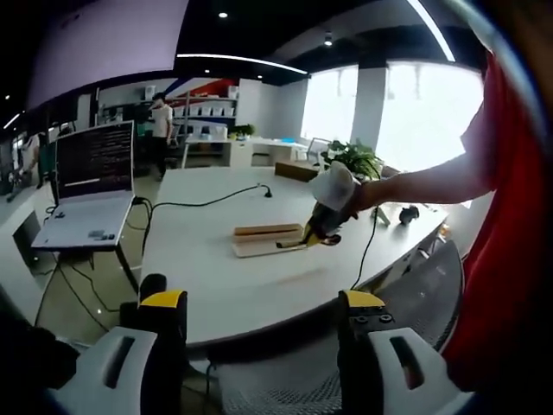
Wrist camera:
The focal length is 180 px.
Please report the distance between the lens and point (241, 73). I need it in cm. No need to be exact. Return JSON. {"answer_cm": 419}
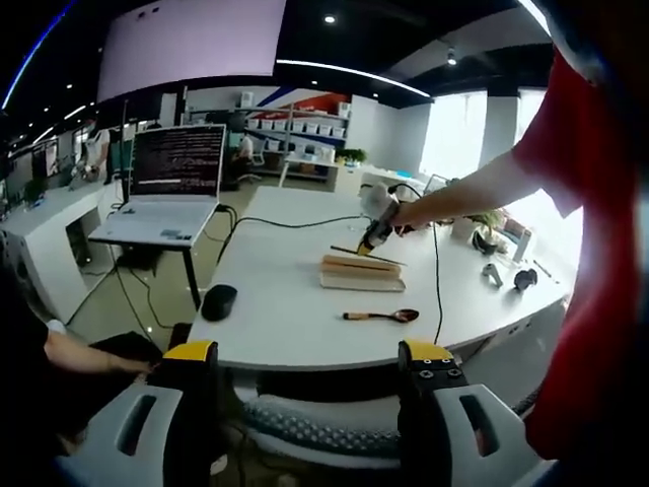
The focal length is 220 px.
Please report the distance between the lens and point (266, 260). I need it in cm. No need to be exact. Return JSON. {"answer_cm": 59}
